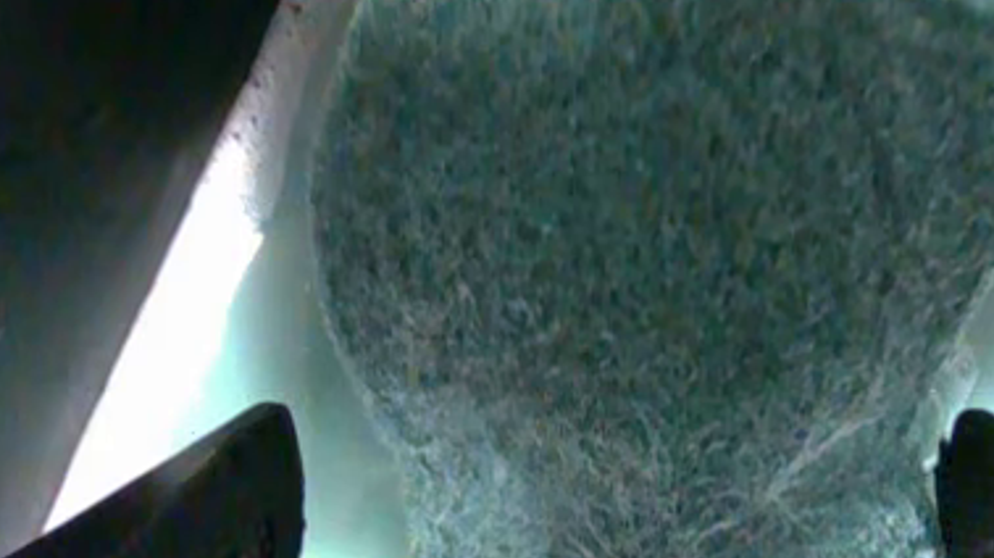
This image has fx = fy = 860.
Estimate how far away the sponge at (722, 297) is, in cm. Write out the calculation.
Actual span ≈ 5.9 cm
Edges: (314, 204), (955, 350)
Span in the image = sqrt((955 - 314)^2 + (350 - 204)^2) = 657 px
Distance from the camera = focal length * actual span / span in the image = 860 * 5.9 / 657 = 7.7 cm
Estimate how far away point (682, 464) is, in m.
0.077
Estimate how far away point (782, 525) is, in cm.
8.0
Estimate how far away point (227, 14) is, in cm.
8.3
